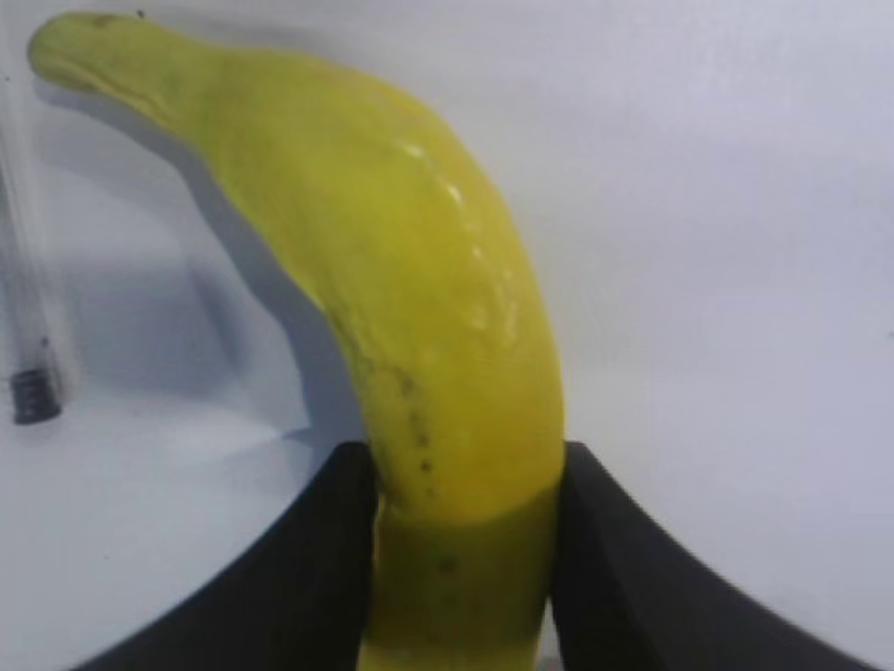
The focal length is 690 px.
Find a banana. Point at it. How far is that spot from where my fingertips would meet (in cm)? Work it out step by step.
Where the fingertips would meet: pixel (460, 493), depth ≈ 12.0 cm
Banana: pixel (421, 280), depth ≈ 9.2 cm
Ahead = object depth - fingertip depth = 9.2 - 12.0 = -2.8 cm
Right of the fingertips ≈ -0.6 cm
Down from the fingertips ≈ -3.6 cm
Total distance = √(ahead² + right² + down²) = √((-2.8)² + (-0.6)² + (-3.6)²) = 4.6 cm
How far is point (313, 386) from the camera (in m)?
0.134
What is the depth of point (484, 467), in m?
0.095
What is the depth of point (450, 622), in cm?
9.9
